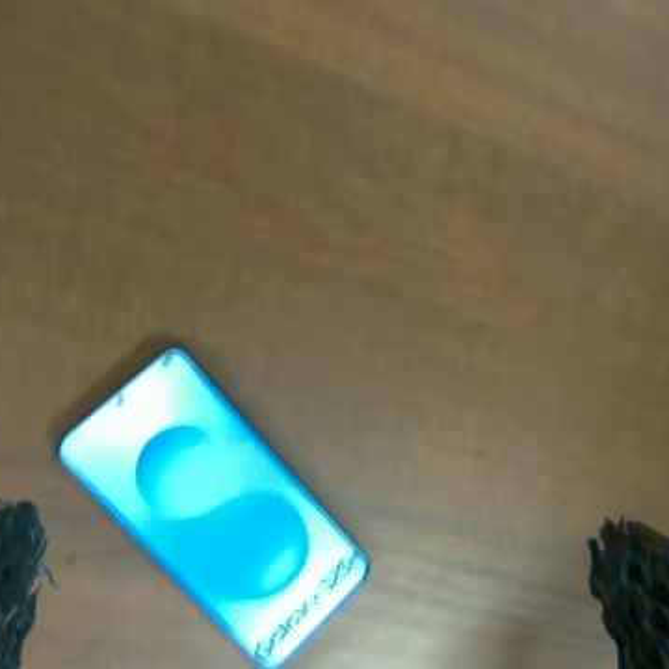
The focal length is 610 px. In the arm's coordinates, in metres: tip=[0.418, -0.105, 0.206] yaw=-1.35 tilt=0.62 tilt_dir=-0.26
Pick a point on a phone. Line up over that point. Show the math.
Phone: at (166, 454)
Spot straight below the gripper: (194, 437)
Error right in the image ≈ -0.013 m
Error up in the image ≈ -0.008 m
Image right, in the arm's axes = (cos(yaw), sin(yaw)) = (cos(-1.35), sin(-1.35)) = (0.219, -0.976)
Image up, in the arm's axes = (-sin(yaw), cos(yaw)) = (0.976, 0.219)
Move = error right · image right + error up · image up = -0.013 · (0.219, -0.976) + (-0.008) · (0.976, 0.219) = (-0.011, 0.011) m
New position = tip + move = (0.418, -0.105) + (-0.011, 0.011) = (0.407, -0.094) m
Length of the move = √((-0.011)² + 0.011²) = 0.016 m
Lined up before the move (within 0.02 m)? 0.016 < 0.02, so yes
